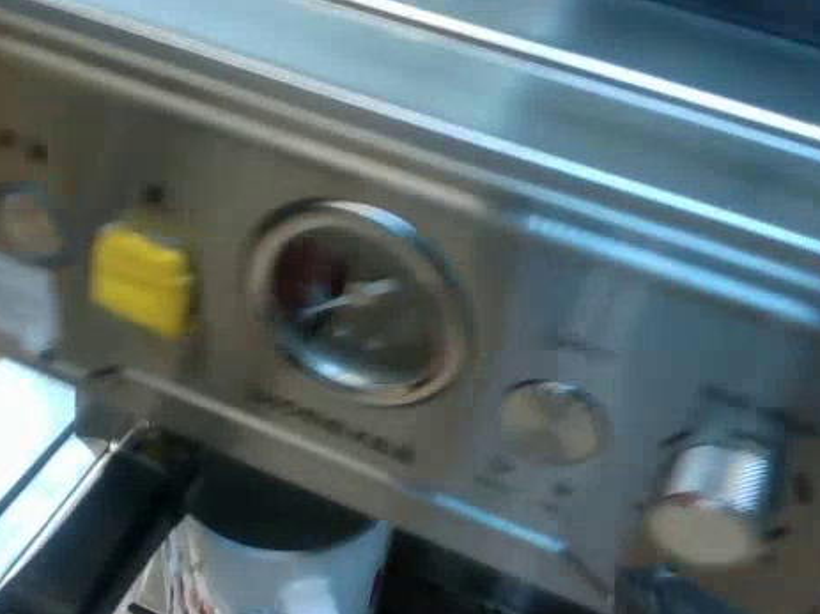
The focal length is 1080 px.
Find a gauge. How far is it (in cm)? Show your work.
Position in the image: (358, 299)
Edges: (296, 209), (424, 397)
Size in the image = sqrt((424 - 296)^2 + (397 - 209)^2) = 227 px
Actual size: about 4.5 cm
Distance from the camera = focal length * actual size / size in the image = 1080 * 4.5 / 227 = 21.4 cm
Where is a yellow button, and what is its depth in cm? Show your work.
Position in the image: (142, 278)
Edges: (91, 258), (190, 301)
Size in the image = sqrt((190 - 91)^2 + (301 - 258)^2) = 108 px
Actual size: about 2.3 cm
Distance from the camera = focal length * actual size / size in the image = 1080 * 2.3 / 108 = 23.0 cm
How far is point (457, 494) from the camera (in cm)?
23.2
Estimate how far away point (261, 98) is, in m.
0.189
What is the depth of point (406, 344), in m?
0.209
